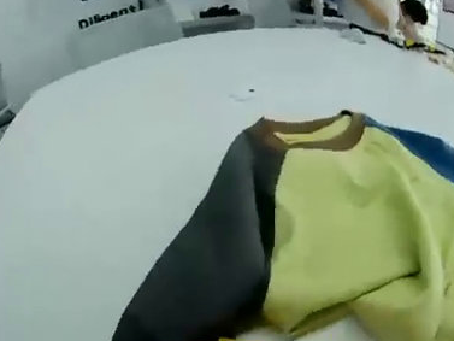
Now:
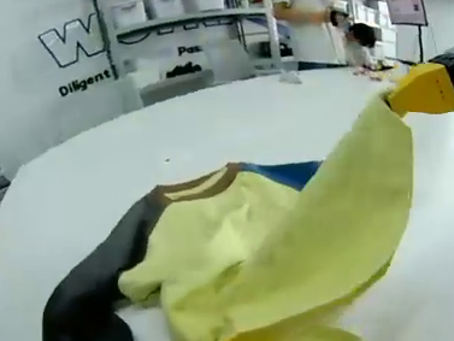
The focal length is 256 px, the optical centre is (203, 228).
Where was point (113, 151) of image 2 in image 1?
[162, 74]
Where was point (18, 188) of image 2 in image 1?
[29, 113]
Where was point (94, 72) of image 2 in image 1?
[119, 7]
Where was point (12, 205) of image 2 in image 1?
[21, 131]
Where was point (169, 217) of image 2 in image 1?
[294, 169]
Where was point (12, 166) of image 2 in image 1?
[21, 100]
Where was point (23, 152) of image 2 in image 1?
[34, 87]
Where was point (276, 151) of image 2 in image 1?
[385, 110]
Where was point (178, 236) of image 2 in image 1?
[320, 203]
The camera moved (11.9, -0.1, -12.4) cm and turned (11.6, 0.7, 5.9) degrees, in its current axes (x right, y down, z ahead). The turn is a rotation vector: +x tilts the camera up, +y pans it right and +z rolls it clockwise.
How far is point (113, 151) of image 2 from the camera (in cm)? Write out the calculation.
Same point in image 1: (162, 74)
Lens distortion: too large to triangulate
Estimated depth ≈ 61.8 cm
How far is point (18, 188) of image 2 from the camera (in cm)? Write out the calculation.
Same point in image 1: (29, 113)
Lens distortion: too large to triangulate
Estimated depth ≈ 63.0 cm
